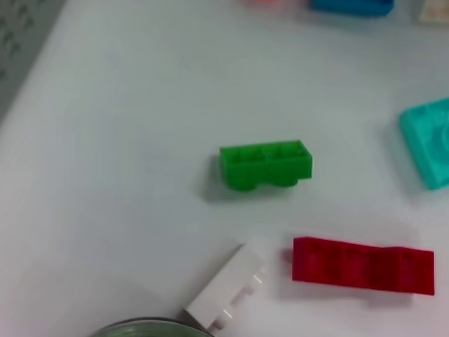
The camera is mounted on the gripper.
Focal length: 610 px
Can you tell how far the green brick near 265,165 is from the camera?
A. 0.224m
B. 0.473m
A.
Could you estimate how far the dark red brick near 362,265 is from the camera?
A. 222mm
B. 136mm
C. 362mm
A.
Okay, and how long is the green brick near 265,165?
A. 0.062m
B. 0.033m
B.
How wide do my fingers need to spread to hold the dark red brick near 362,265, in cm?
1.6cm
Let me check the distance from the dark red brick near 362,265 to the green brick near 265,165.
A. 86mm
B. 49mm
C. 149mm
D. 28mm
B.
